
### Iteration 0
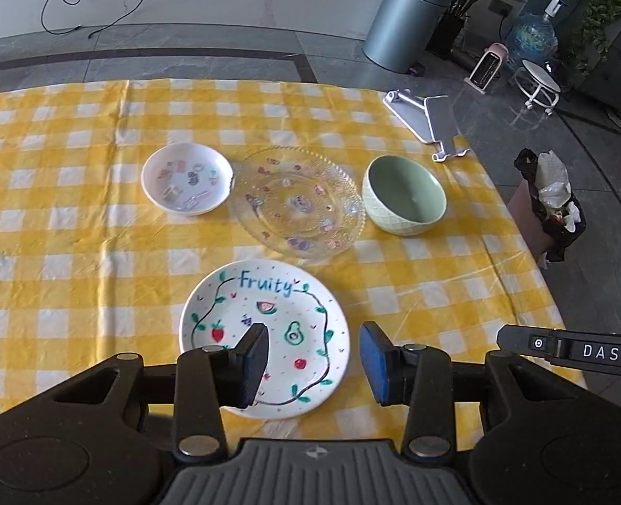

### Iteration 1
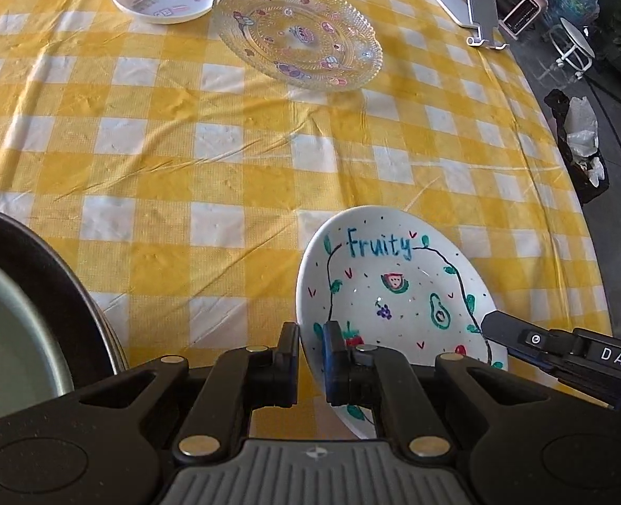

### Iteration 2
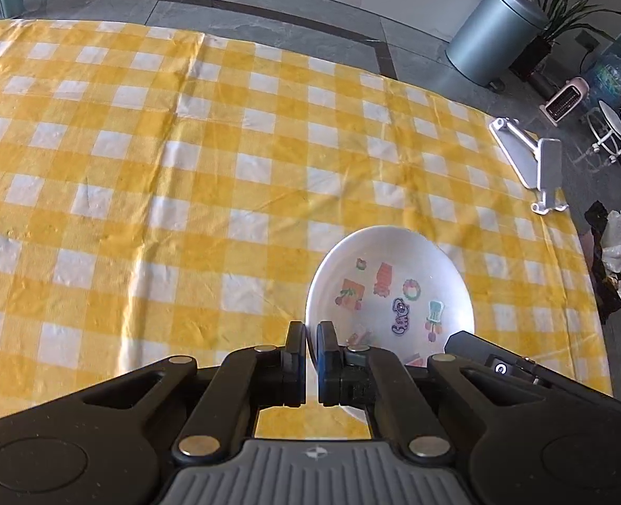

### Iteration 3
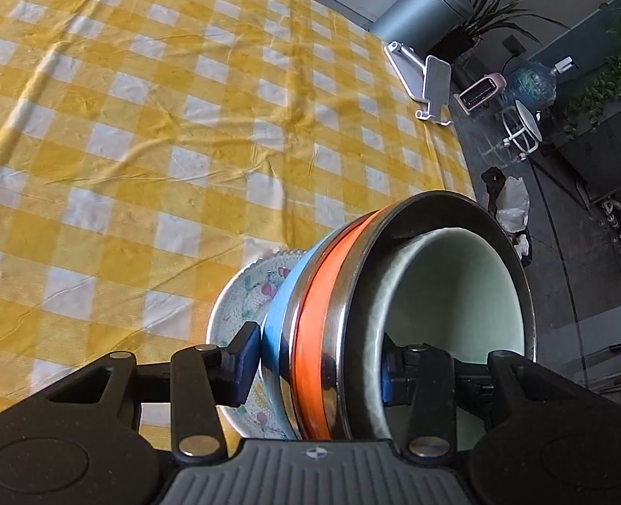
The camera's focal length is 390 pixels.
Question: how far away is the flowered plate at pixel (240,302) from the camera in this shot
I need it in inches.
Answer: 10

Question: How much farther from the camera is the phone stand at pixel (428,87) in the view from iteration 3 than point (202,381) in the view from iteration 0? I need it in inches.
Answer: 16

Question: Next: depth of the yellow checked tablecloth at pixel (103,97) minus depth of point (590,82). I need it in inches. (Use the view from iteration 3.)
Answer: -66

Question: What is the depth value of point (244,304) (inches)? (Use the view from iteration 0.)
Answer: 14

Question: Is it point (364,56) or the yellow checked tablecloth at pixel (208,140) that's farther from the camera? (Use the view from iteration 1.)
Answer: point (364,56)

